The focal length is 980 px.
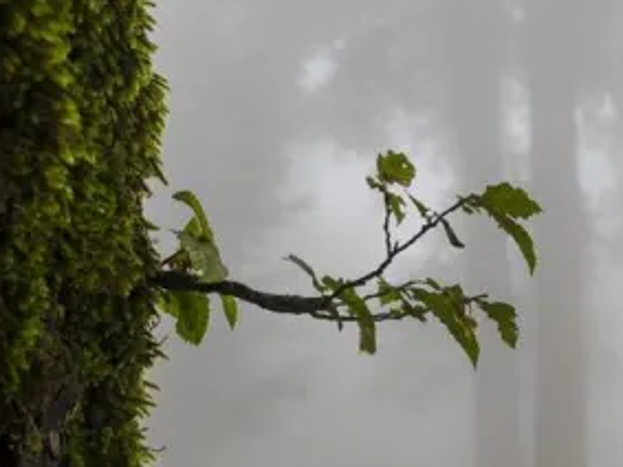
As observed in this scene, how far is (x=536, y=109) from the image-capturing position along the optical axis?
12.6 m

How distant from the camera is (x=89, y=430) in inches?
36.5

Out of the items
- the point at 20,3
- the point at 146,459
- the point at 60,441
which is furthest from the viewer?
the point at 146,459

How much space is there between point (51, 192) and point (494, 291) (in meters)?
11.7

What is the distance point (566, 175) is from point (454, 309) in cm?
1137

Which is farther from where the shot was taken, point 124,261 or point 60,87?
point 124,261

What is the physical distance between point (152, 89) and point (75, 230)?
0.25m

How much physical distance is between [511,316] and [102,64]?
50 centimetres

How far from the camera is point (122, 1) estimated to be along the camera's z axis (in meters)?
0.92

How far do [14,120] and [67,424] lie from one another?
285 millimetres

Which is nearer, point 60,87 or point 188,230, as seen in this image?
point 60,87

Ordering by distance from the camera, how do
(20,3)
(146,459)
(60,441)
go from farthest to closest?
1. (146,459)
2. (60,441)
3. (20,3)

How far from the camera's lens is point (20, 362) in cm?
76

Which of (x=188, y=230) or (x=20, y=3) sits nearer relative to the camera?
(x=20, y=3)

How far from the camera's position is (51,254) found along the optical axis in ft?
2.64

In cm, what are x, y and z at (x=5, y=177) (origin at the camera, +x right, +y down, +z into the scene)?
(-20, -4, 71)

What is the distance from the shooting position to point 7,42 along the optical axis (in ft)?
2.34

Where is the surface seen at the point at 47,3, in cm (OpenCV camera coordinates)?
(-18, -16, 74)

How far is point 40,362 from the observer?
2.64 ft

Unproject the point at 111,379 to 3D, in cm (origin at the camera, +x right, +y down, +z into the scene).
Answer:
(-18, 14, 94)

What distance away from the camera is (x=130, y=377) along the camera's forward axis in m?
0.98

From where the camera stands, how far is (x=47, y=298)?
78 cm

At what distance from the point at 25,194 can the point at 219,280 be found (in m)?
0.31
